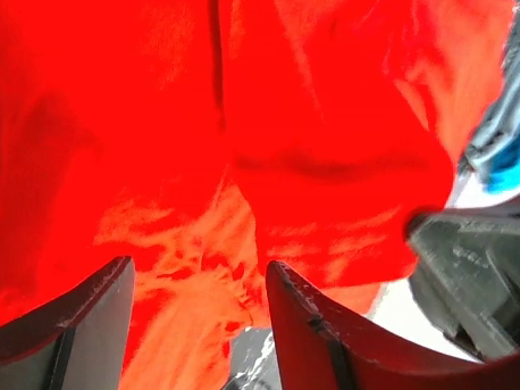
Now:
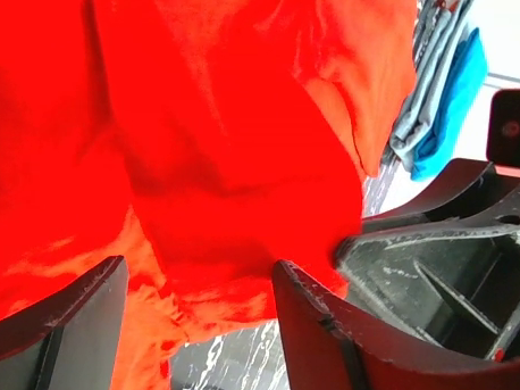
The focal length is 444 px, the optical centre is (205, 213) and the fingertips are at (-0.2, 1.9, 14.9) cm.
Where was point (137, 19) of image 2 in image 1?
[252, 14]
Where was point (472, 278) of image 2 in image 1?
out of view
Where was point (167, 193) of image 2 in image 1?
[262, 170]
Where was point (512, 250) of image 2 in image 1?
out of view
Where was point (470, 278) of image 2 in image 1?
out of view
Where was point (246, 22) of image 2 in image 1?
[343, 20]
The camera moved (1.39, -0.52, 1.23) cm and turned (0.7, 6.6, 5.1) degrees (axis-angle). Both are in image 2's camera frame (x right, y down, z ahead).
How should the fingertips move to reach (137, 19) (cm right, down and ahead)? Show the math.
In image 1: (252, 14)
Lens distortion: small
With the camera's turn undone = (252, 14) rotated by (-0.7, -6.6, -5.1) degrees = (183, 20)
Parallax in x = 183 - 137 = 46 px
Pixels from centre = 183 - 205 = -22 px
Depth = (focal length * move right - pixels from centre * move ahead) / parallax = (444 * 1.39 - (-22) * 1.23) / 46 = (617.16 - (-27.06)) / 46 = 644.22 / 46 = 14.0 cm
Right of the camera = (x - centre x) * depth / focal length = (137 - 205) * 14.0 / 444 = -2.1 cm
Down from the camera = (y - centre y) * depth / focal length = (19 - 213) * 14.0 / 444 = -6.1 cm
Offset = (right, down, depth) - fingertips = (-2.1, -6.1, 14.0) - (-0.2, 1.9, 14.9) = (-1.9, -8.0, -0.9) cm
Would closing now pinch that exact spot? no
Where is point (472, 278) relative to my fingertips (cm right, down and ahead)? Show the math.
In image 1: out of view, so can't triangulate
Estimated depth: about 18.3 cm
Right of the camera: about 11.2 cm
Down from the camera: about 2.7 cm
Offset = (right, down, depth) - fingertips = (11.2, 2.7, 18.3) - (-0.2, 1.9, 14.9) = (11.4, 0.8, 3.4) cm
Would closing now pinch that exact spot? no
